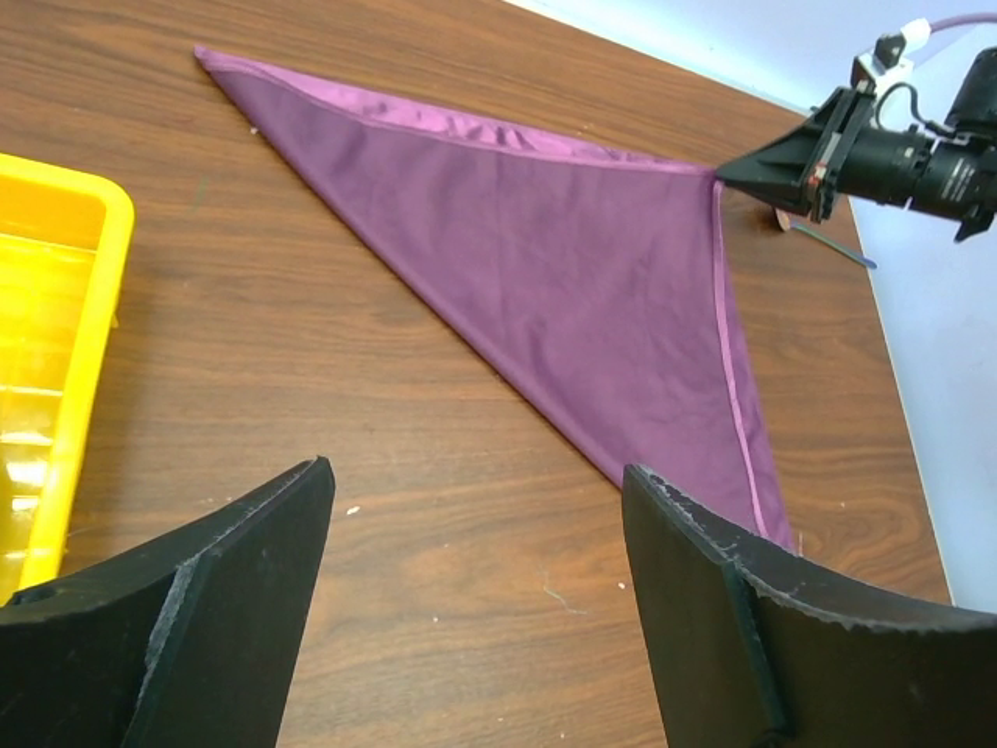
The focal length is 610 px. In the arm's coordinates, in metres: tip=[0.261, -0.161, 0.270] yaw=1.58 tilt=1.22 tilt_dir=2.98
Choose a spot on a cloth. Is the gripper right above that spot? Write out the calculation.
Cloth: at (569, 256)
Where the gripper would land: (303, 548)
Error right in the picture: about 0.193 m
Error up in the picture: about 0.250 m
Picture right, in the arm's axes = (cos(yaw), sin(yaw)) = (cos(1.58), sin(1.58)) = (-0.009, 1.000)
Picture up, in the arm's axes = (-sin(yaw), cos(yaw)) = (-1.000, -0.009)
Move = error right * picture right + error up * picture up = 0.193 * (-0.009, 1.000) + 0.250 * (-1.000, -0.009) = (-0.252, 0.191) m
Goal = tip + move = (0.261, -0.161) + (-0.252, 0.191) = (0.009, 0.030) m
Length of the move = sqrt((-0.252)^2 + 0.191^2) = 0.316 m
Lined up (within 0.02 m)? 0.316 >= 0.02, so no
